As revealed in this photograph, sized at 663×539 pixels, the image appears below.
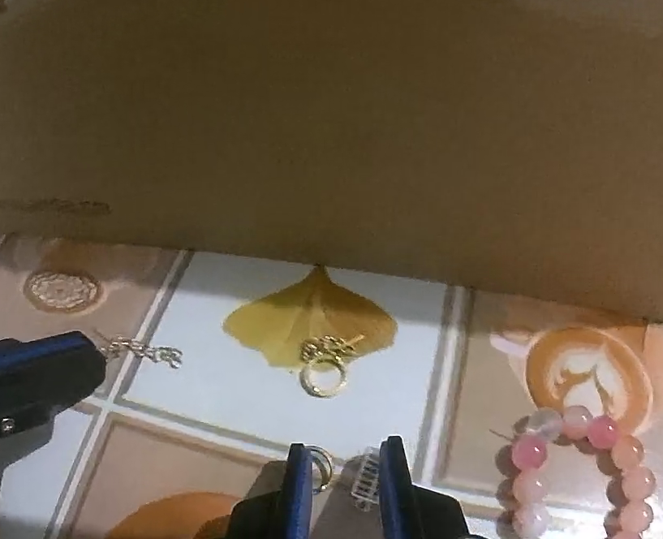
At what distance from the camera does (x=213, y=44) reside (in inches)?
4.04

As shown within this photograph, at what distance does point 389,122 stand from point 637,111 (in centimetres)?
5.7

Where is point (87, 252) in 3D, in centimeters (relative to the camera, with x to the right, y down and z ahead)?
(-9.5, -0.9, 17.9)

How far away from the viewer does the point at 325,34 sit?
0.097 meters

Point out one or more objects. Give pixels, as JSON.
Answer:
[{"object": "small clear-stone bar", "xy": [365, 487]}, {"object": "chain", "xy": [325, 347]}, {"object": "small silver ring", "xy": [319, 463]}, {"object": "pink bead bracelet", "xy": [583, 491]}]

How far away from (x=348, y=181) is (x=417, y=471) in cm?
7.9

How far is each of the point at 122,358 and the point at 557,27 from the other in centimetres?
14.9

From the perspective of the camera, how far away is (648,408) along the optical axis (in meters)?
0.127

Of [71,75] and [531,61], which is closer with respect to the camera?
[531,61]

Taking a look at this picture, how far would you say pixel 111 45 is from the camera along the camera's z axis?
0.345 feet

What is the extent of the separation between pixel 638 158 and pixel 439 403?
0.277 ft

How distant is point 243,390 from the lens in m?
0.140

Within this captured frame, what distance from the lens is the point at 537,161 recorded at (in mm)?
111

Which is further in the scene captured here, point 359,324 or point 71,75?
point 359,324

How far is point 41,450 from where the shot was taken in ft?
0.424

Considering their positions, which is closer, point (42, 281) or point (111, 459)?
point (111, 459)

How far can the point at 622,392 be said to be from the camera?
0.431 feet

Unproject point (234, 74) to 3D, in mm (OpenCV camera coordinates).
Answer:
(-22, -46, 109)
